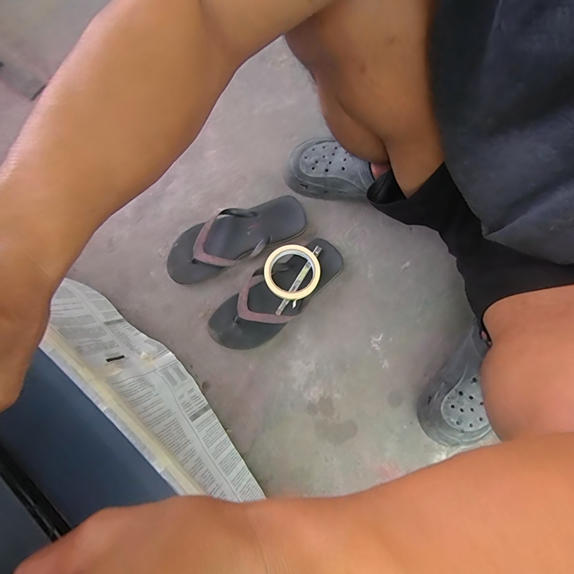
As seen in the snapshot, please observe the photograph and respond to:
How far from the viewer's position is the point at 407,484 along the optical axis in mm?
157

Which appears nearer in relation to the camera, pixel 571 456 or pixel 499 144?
pixel 571 456

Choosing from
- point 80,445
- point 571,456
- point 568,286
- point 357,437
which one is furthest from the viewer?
point 357,437

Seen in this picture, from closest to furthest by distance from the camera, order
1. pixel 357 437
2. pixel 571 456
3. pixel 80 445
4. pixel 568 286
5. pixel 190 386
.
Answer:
pixel 571 456, pixel 568 286, pixel 80 445, pixel 190 386, pixel 357 437

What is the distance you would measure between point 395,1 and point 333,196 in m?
0.382

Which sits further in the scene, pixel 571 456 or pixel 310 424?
pixel 310 424

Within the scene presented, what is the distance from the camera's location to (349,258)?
600 millimetres

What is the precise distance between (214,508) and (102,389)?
0.268m

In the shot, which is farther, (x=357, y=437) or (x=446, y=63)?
(x=357, y=437)

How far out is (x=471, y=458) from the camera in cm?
16.0

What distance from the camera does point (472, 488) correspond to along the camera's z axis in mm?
141

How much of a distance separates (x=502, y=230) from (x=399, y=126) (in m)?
0.137

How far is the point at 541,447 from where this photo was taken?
151mm

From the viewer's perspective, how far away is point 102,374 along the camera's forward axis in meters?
0.386

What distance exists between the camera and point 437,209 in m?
0.435

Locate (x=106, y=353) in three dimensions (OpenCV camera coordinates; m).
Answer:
(-0.250, 0.092, 0.432)

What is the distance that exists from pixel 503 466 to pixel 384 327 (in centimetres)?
43.4

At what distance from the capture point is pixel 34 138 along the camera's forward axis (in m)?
0.182

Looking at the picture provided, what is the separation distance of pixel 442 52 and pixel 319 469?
571mm

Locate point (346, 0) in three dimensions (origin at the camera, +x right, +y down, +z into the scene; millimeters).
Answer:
(41, -198, 215)

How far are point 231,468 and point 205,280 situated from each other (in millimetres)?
311

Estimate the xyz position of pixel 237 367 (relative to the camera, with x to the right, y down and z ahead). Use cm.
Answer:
(-8.8, 14.2, 55.3)

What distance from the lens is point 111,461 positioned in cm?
32.6
